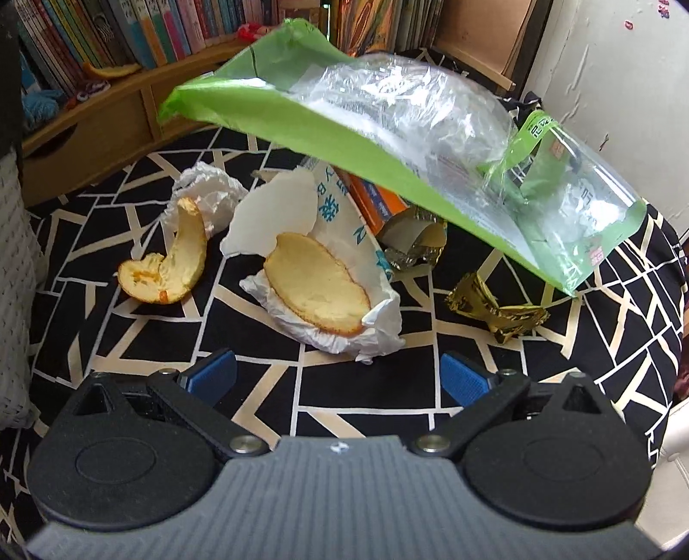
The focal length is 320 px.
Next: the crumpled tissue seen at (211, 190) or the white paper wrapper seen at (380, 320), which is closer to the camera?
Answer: the white paper wrapper
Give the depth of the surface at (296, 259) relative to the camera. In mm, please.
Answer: 193 mm
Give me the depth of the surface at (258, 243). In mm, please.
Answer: 201 mm
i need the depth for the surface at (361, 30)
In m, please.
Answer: 0.339 m
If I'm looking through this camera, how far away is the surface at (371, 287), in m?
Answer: 0.178 m
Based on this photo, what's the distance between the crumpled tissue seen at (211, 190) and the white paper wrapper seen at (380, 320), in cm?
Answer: 14.7 cm
